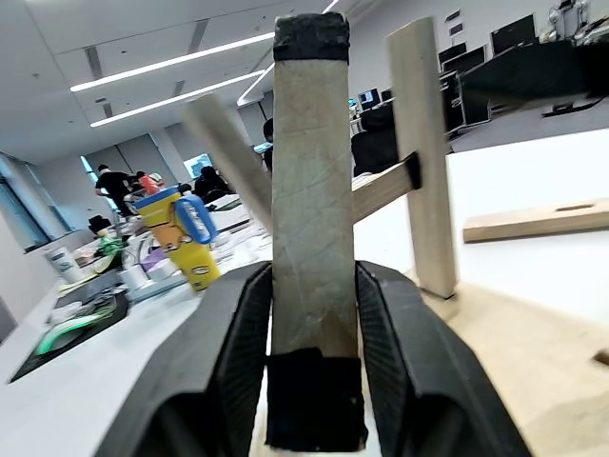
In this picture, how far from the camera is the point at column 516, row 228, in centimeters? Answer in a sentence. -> The point at column 516, row 228 sits about 33.1 centimetres away.
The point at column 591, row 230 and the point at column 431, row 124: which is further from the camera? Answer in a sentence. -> I'd go with the point at column 591, row 230.
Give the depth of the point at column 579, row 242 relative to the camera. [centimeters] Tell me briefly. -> 28.8 centimetres, roughly.
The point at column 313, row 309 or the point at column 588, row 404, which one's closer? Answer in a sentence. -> It looks like the point at column 313, row 309 is nearer.
